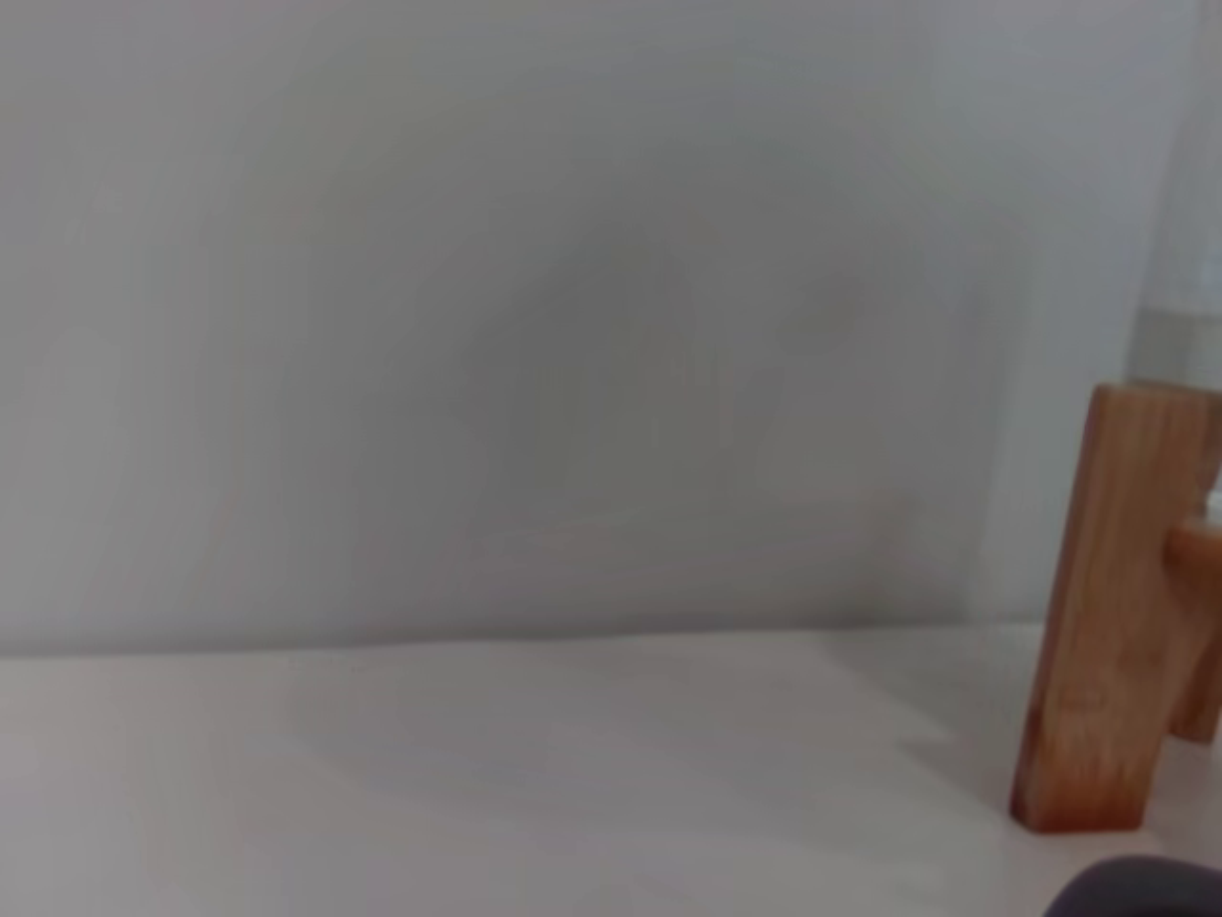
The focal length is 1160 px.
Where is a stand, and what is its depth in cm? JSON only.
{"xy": [1117, 602], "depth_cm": 35.3}
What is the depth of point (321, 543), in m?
0.453
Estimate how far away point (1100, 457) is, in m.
0.345
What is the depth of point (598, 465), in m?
0.494
